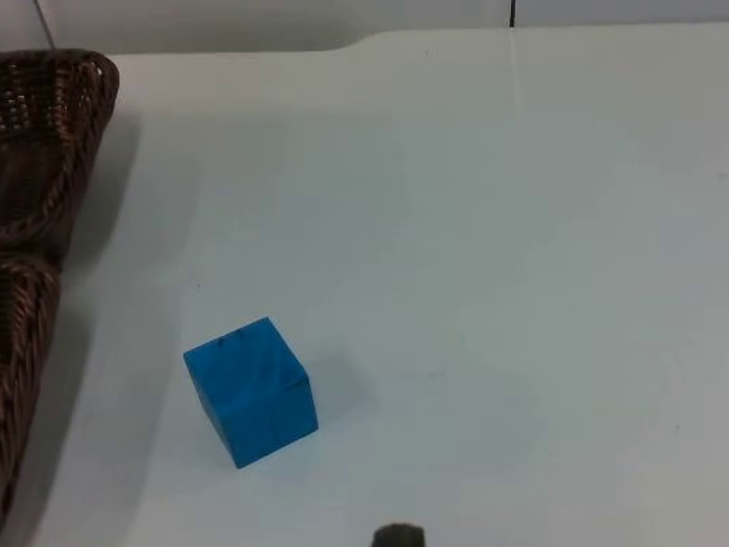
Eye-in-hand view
Query: Do you know how wide the blue cube is?
Result: Approx. 53 millimeters
Query: Looking at this photo, what's the depth of the blue cube?
Result: Approx. 423 millimeters
Query: Give the depth of the basket rims relative to the camera.
Result: Approx. 584 millimeters
